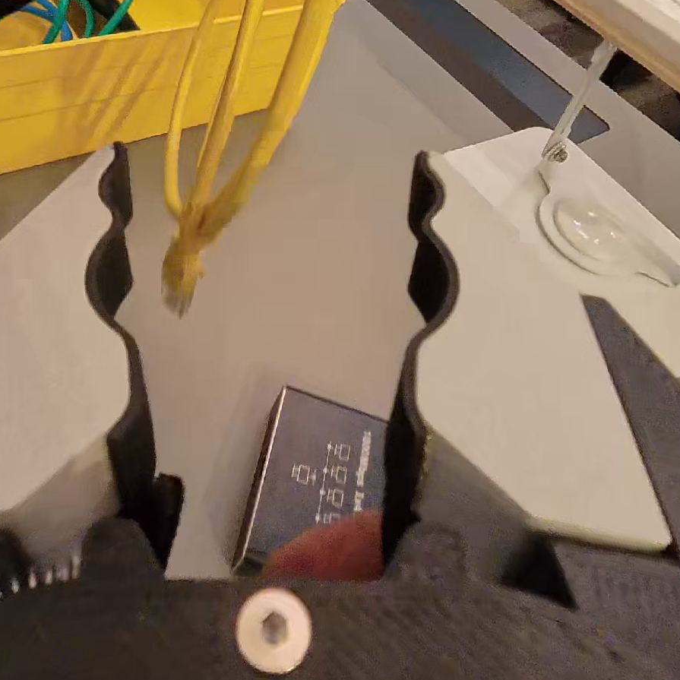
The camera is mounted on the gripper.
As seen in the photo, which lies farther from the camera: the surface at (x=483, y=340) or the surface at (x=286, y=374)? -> The surface at (x=286, y=374).
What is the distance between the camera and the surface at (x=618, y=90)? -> About 2084 mm.
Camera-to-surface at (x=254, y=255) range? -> About 389 mm.
